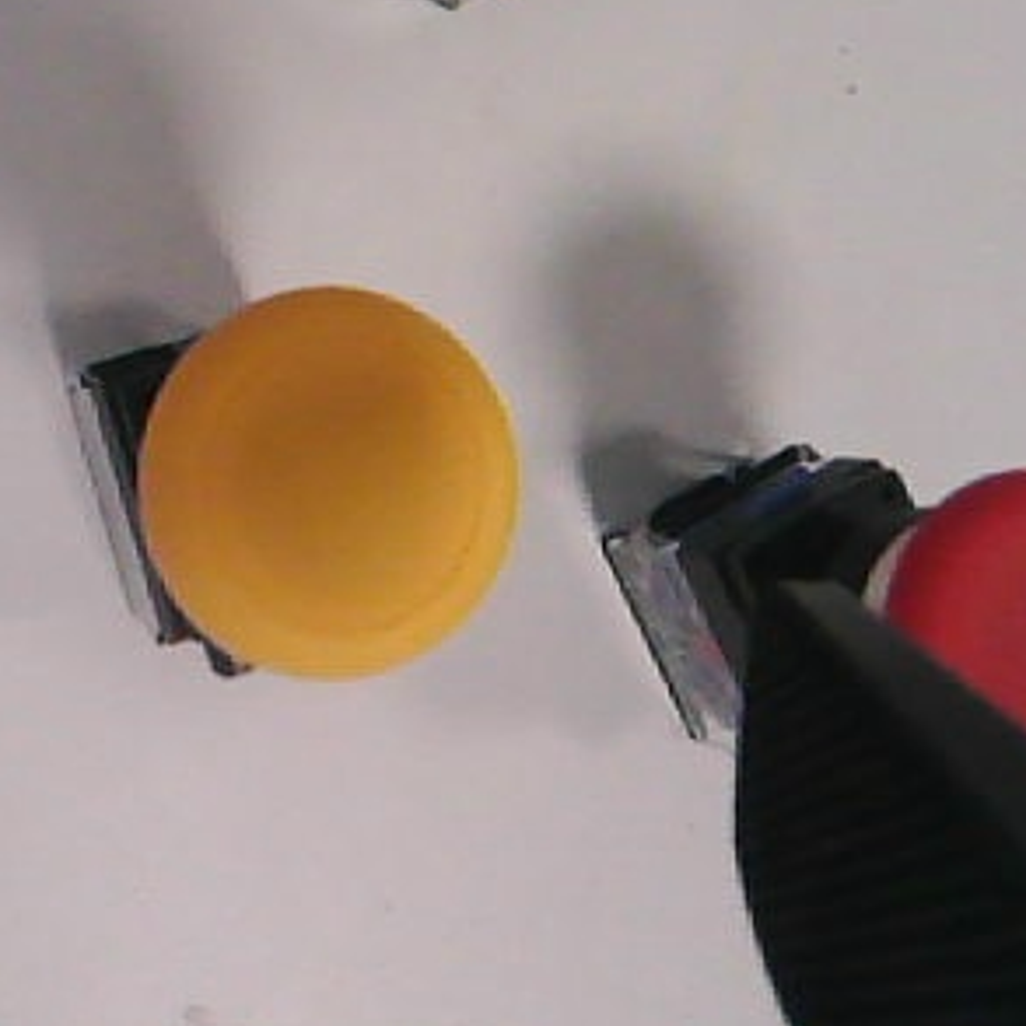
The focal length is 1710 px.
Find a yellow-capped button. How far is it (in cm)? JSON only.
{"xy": [327, 470], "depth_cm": 18.1}
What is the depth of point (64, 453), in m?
0.246
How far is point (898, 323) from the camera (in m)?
0.286
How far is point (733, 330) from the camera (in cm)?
27.7
